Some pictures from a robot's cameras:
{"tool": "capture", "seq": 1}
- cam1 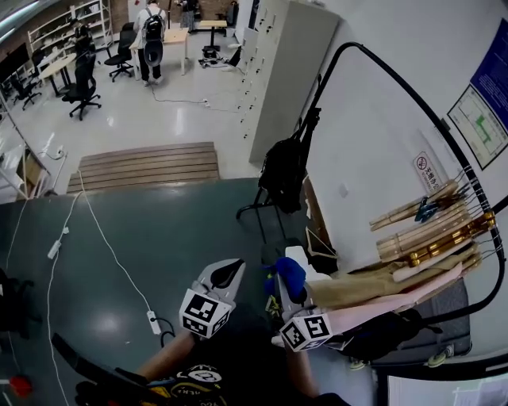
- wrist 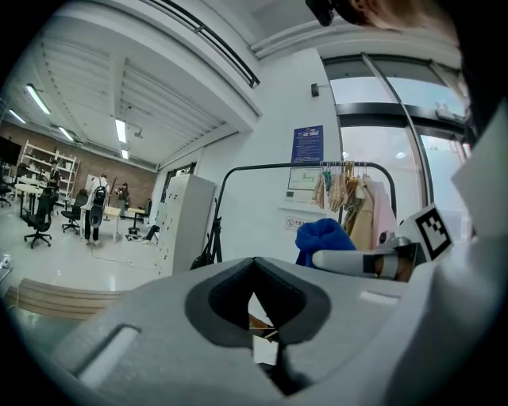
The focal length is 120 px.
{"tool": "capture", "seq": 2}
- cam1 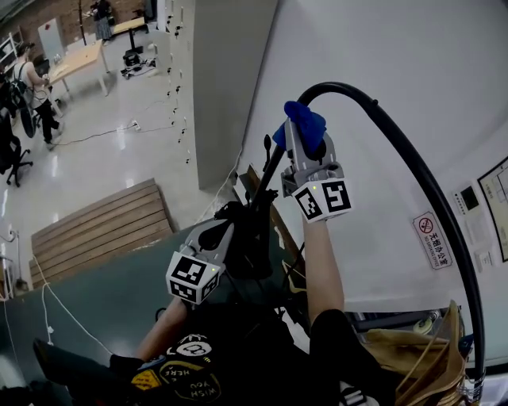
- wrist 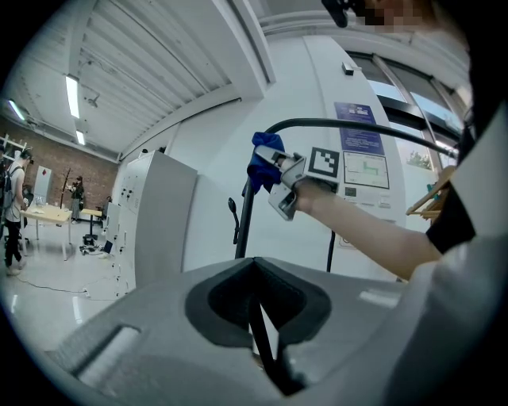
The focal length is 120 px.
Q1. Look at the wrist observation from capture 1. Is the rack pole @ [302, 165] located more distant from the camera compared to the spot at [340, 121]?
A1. No

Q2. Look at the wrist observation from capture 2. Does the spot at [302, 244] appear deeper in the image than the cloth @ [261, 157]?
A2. Yes

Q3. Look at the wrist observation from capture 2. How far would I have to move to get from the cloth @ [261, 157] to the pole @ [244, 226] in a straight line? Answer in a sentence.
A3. A string stretched from the cloth @ [261, 157] to the pole @ [244, 226] would measure 16.1 centimetres.

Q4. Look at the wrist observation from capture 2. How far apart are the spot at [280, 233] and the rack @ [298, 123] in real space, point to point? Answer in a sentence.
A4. From the spot at [280, 233] to the rack @ [298, 123] it is 56.9 centimetres.

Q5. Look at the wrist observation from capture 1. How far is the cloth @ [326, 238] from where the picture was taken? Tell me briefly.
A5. From the lens, the cloth @ [326, 238] is about 14.3 centimetres away.

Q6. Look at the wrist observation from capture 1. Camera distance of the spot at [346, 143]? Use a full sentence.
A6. The camera's distance to the spot at [346, 143] comes out to 99.3 centimetres.

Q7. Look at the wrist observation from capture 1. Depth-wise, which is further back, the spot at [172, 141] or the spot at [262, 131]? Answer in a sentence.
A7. In terms of distance to the camera, between the spot at [172, 141] and the spot at [262, 131] the larger belongs to the spot at [172, 141].

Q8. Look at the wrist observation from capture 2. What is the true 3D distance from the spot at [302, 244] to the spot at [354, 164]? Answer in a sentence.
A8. In the real scene, the spot at [302, 244] and the spot at [354, 164] are separated by 55.8 centimetres, point to point.

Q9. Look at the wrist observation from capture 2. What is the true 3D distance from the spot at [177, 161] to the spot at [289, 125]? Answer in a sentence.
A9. Between the spot at [177, 161] and the spot at [289, 125], the distance is 84.4 centimetres.

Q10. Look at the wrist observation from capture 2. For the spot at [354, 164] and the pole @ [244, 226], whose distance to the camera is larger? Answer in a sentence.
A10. Of the spot at [354, 164] and the pole @ [244, 226], the more distant from the viewpoint is the spot at [354, 164].

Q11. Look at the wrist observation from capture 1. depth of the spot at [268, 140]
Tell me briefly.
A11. The camera depth at the spot at [268, 140] is 131.9 centimetres.

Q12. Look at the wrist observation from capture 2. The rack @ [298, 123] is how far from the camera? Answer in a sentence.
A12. The distance between the lens and the rack @ [298, 123] is 28.4 centimetres.

